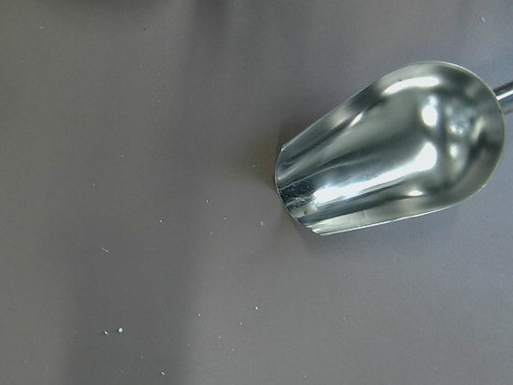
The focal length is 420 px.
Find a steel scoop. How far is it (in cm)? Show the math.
Position in the image: (389, 145)
Opposite edges: (369, 85), (432, 212)
Size in the image = sqrt((432 - 369)^2 + (212 - 85)^2) = 142 px
Actual size: about 9.7 cm
Depth = focal length * actual size / size in the image = 420 * 9.7 / 142 = 28.7 cm
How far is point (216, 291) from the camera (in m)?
0.313
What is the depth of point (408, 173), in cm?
29.1
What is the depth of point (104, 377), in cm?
31.3
